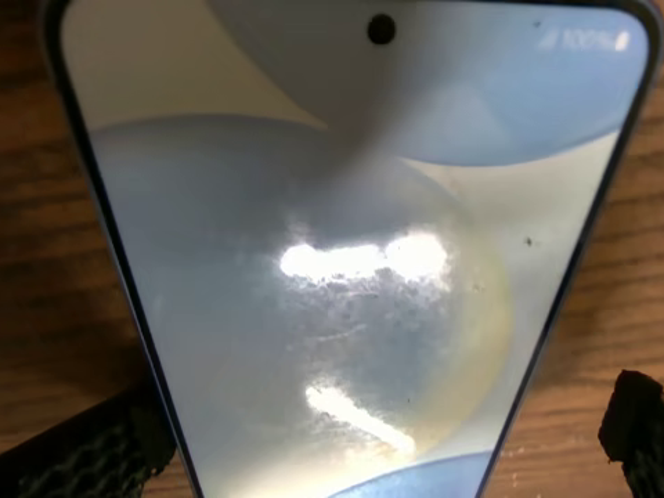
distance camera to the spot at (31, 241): 8 cm
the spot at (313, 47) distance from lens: 5 cm
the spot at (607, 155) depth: 6 cm
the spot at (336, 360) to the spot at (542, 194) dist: 4 cm
